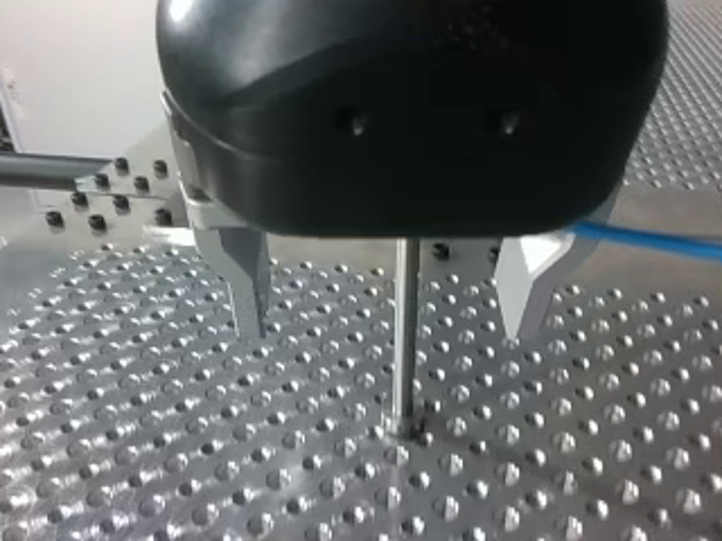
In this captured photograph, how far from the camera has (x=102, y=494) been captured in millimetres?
240

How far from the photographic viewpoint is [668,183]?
0.46 meters

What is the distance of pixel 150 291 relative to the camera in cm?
35.5

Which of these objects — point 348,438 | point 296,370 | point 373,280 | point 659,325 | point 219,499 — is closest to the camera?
point 219,499

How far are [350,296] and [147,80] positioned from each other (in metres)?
1.53

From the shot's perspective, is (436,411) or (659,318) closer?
(436,411)

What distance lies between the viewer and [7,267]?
379mm

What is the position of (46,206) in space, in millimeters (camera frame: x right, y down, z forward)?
(-924, -189, 1993)

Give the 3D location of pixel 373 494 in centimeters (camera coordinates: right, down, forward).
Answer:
(0.4, 7.9, 24.0)

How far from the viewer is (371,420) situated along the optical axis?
0.27 meters

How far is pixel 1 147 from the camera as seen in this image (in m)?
2.14

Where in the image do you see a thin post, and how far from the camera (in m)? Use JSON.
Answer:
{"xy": [402, 395], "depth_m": 0.261}

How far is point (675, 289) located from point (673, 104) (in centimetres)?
30.3

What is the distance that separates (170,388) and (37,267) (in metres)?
0.14

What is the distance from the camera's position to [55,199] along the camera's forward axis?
1.98 m

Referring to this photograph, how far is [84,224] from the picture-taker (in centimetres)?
42.5

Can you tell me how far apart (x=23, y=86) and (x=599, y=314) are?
182.5 cm

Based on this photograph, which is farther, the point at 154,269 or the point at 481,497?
the point at 154,269
